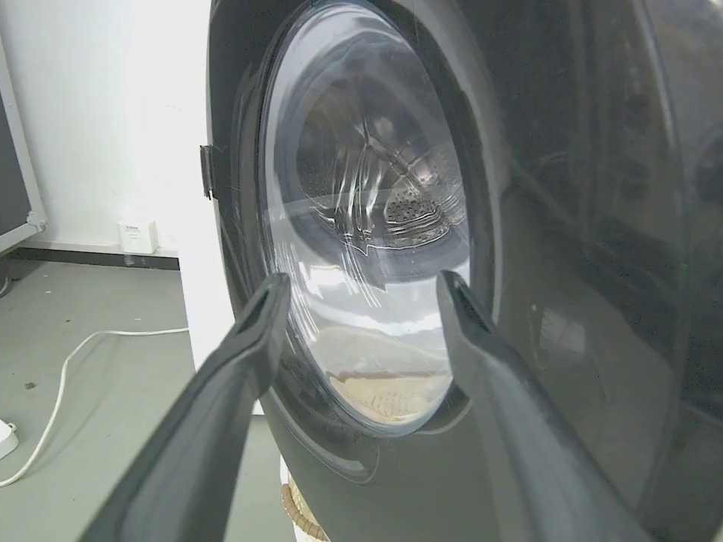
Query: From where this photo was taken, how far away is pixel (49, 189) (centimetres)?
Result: 104.4 centimetres
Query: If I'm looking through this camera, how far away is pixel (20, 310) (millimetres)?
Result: 952 millimetres
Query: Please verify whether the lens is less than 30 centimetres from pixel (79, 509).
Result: no
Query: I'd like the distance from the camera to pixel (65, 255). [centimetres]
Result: 115.8 centimetres
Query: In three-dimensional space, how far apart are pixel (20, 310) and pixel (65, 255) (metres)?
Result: 0.260 metres
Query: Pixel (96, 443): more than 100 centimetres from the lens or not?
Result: no
